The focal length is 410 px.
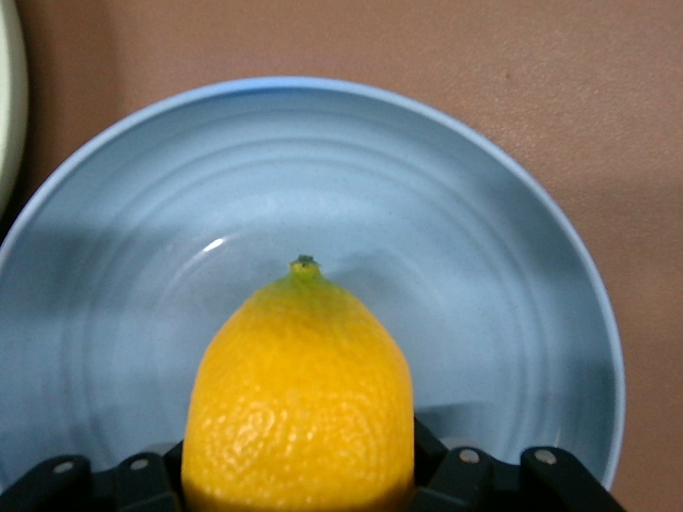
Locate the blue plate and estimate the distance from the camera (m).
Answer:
(512, 267), 0.127 m

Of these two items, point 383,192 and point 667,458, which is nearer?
point 383,192

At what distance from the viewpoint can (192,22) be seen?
0.13m

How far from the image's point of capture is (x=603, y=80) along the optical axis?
0.435ft

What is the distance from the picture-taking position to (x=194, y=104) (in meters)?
0.11

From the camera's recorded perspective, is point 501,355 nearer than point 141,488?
No

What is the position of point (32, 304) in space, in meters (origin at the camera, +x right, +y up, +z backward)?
(-0.098, -0.015, -0.128)

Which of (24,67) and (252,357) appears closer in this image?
(252,357)

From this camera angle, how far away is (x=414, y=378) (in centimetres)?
13.9

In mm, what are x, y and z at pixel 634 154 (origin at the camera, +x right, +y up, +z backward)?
(96, 34, -136)

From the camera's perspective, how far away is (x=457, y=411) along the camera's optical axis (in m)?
0.14

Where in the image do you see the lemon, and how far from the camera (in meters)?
(298, 395), 0.090 meters

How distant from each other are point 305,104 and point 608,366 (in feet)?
0.38

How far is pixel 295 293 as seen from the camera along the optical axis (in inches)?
4.33

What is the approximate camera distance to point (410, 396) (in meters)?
0.11

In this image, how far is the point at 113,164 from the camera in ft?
0.39

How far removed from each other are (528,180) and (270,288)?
76 mm

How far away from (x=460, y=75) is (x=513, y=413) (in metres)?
0.11

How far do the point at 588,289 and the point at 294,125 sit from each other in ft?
0.32
